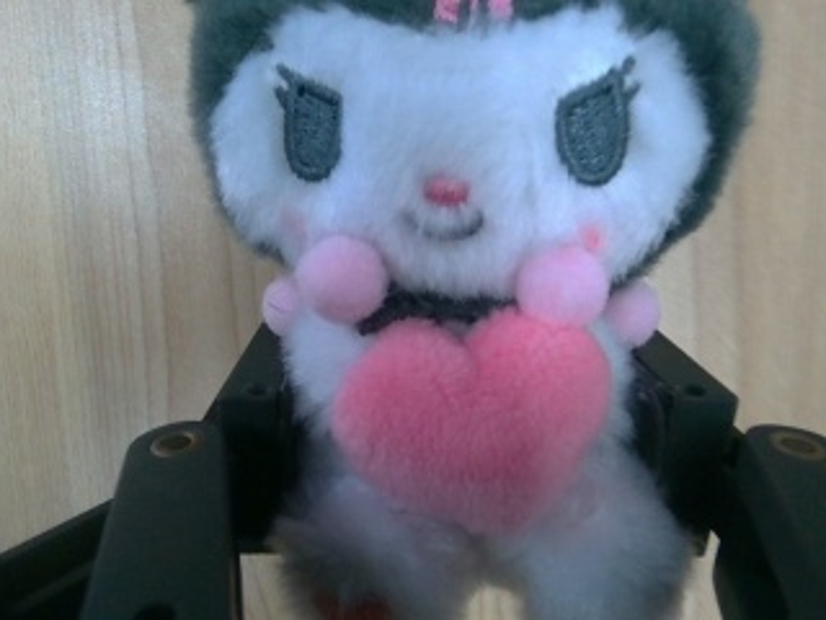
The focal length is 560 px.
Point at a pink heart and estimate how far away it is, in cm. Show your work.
Pixel: (471, 417)
Edges: (357, 367), (585, 451)
Size in pixels = √((585 - 357)² + (451 - 367)²) = 243 px
Real size ≈ 2.9 cm
Distance from the camera = focal length · real size / size in pixels = 560 · 2.9 / 243 = 6.7 cm
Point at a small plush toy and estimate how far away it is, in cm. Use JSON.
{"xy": [471, 148], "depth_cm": 6.4}
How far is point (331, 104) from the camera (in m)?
0.065
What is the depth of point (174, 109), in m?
0.136
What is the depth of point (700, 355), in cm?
13.7
